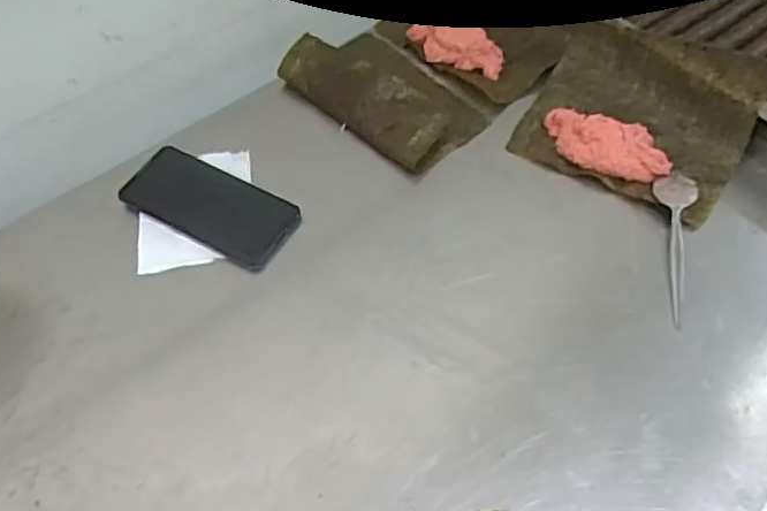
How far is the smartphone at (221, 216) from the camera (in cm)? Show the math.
Opposite edges: (137, 171), (285, 243)
True size across the line of sight ≈ 15.4 cm
Size in the image = √((285 − 137)² + (243 − 171)²) = 165 px
Focal length ≈ 670 px
Depth = focal length × true size ÷ size in the image = 670 × 15.4 ÷ 165 = 62.5 cm
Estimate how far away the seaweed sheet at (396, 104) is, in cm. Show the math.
Opposite edges: (299, 37), (455, 149)
True size across the line of sight ≈ 19.7 cm
Size in the image = √((455 − 299)² + (149 − 37)²) = 192 px
Depth = focal length × true size ÷ size in the image = 670 × 19.7 ÷ 192 = 68.7 cm
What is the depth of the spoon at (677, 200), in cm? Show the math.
Opposite edges: (658, 178), (680, 327)
True size across the line of sight ≈ 13.3 cm
Size in the image = √((680 − 658)² + (327 − 178)²) = 151 px
Depth = focal length × true size ÷ size in the image = 670 × 13.3 ÷ 151 = 59.0 cm
